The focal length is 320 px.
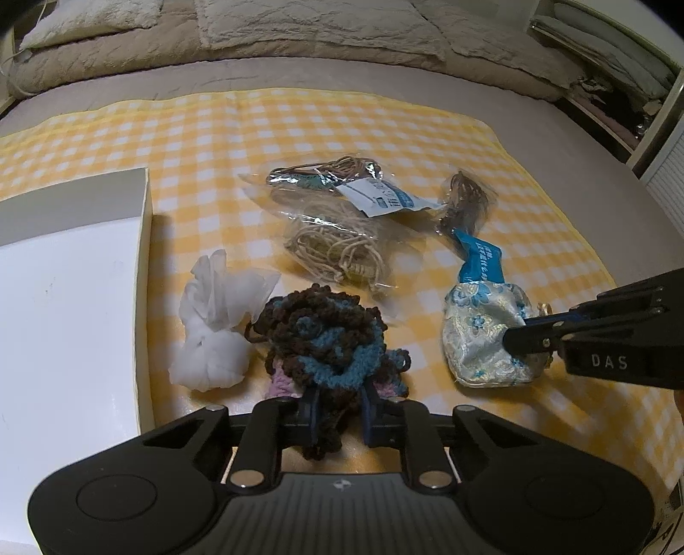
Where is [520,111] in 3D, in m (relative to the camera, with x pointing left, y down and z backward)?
(-0.536, -0.604, -0.709)

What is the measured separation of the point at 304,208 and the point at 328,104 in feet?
0.992

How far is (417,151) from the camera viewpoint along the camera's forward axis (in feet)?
1.253

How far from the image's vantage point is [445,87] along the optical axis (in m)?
0.641

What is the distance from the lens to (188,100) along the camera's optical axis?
0.363 metres

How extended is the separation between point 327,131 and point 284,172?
143mm

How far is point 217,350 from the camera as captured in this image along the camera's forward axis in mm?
154

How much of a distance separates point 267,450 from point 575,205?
620mm

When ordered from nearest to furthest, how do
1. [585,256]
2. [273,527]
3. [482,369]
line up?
[273,527]
[482,369]
[585,256]

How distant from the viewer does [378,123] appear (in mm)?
408

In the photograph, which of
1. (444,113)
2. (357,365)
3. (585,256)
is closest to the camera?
(357,365)

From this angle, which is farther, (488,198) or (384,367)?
(488,198)

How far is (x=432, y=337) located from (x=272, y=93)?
1.434 feet

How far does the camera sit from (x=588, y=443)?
0.196 meters

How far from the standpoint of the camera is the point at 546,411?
0.677 ft

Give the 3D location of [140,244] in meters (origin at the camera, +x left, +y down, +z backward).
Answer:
(0.123, -0.041, -0.163)

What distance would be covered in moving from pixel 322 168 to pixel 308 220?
0.105 m

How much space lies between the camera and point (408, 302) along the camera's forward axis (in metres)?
0.235

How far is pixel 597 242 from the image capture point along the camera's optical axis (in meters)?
0.390

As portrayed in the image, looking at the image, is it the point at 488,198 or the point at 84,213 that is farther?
the point at 488,198

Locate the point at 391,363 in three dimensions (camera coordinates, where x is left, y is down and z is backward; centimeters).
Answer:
(-2.5, 2.7, -16.1)

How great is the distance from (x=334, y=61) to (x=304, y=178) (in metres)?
0.587

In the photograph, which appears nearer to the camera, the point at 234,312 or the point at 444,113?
the point at 234,312
